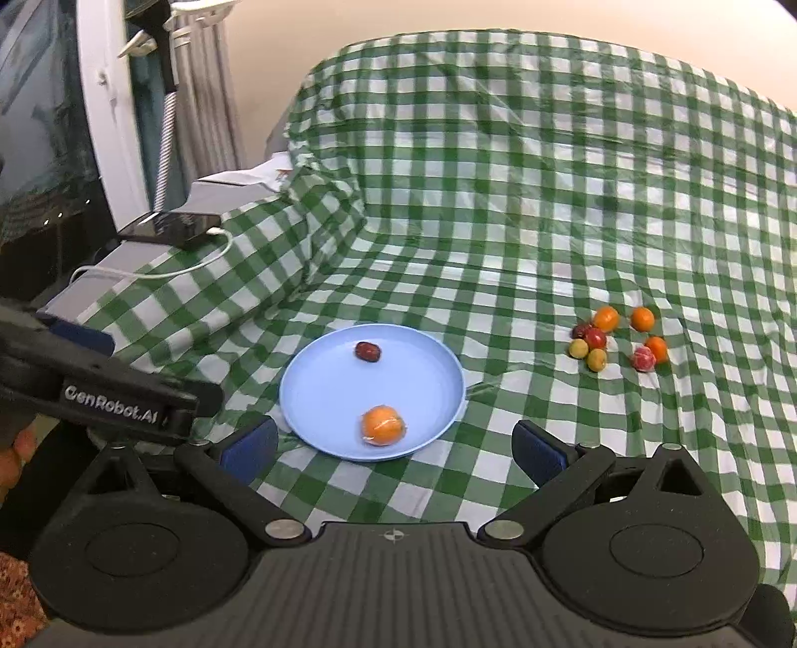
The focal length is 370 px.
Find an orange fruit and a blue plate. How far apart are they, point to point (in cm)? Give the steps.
Orange fruit: at (383, 426), depth ≈ 33.6 cm
Blue plate: at (328, 388), depth ≈ 41.0 cm
Gap in the image plane ≈ 6.9 cm
Depth gap = 41.0 - 33.6 = 7.4 cm
Straight-line distance = √(gap in the image plane² + depth gap²) = √(6.9² + 7.4²) = 10.1 cm
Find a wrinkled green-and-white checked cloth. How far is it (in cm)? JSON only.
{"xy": [479, 190], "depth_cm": 62.6}
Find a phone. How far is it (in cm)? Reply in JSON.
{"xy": [184, 230], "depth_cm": 40.7}
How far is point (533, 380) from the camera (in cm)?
40.1
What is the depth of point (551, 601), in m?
0.039
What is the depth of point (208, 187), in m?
0.528
